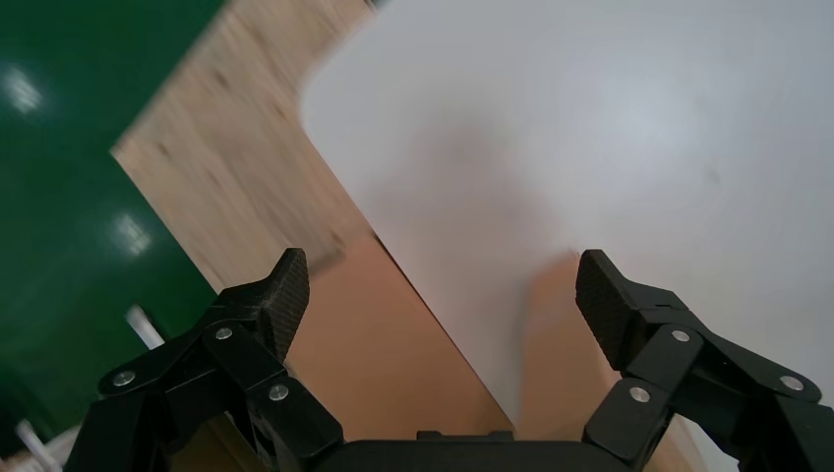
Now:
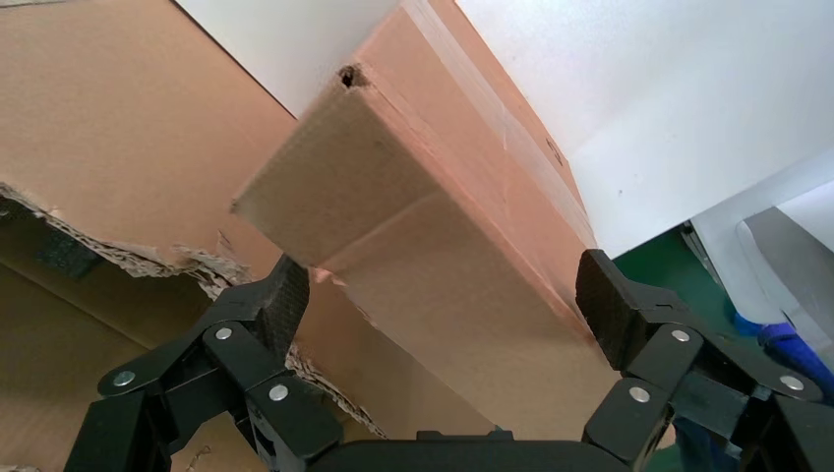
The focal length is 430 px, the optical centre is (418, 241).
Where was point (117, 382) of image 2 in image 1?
on the gripper
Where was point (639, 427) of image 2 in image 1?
on the gripper
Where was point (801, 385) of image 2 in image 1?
on the gripper
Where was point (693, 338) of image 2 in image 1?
on the gripper
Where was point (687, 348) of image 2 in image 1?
on the gripper
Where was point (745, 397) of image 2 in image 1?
on the gripper
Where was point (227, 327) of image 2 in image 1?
on the gripper
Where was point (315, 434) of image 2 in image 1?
on the gripper
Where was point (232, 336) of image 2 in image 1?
on the gripper
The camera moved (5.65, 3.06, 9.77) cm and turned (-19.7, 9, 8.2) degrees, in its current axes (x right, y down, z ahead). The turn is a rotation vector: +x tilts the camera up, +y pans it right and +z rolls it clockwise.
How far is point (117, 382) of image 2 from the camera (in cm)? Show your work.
Match in image 1: it moves with the camera, so can't triangulate
Estimated depth ~ 9.2 cm
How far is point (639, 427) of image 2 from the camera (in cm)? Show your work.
Match in image 1: it moves with the camera, so can't triangulate
Estimated depth ~ 7.7 cm
